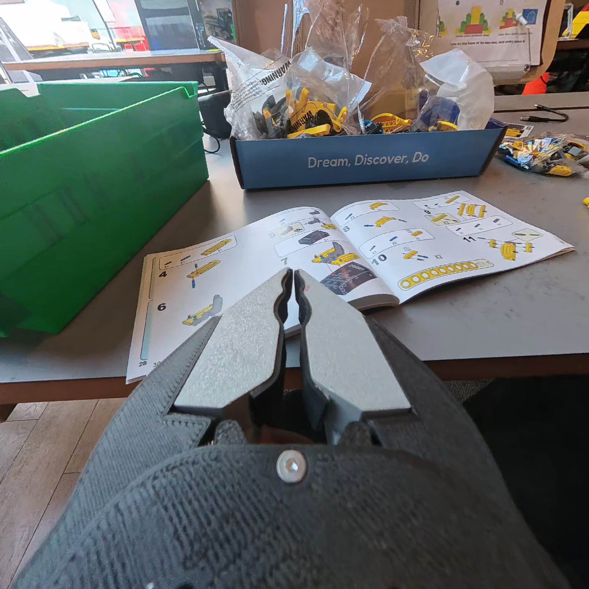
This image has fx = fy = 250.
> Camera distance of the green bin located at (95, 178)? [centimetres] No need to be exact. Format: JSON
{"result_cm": 18}
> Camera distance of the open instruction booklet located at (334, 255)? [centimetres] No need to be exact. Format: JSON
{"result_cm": 19}
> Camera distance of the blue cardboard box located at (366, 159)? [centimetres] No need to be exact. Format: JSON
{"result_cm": 30}
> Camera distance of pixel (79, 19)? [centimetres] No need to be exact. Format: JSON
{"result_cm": 297}
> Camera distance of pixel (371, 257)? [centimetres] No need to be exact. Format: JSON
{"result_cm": 21}
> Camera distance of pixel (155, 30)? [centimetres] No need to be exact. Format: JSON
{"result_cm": 181}
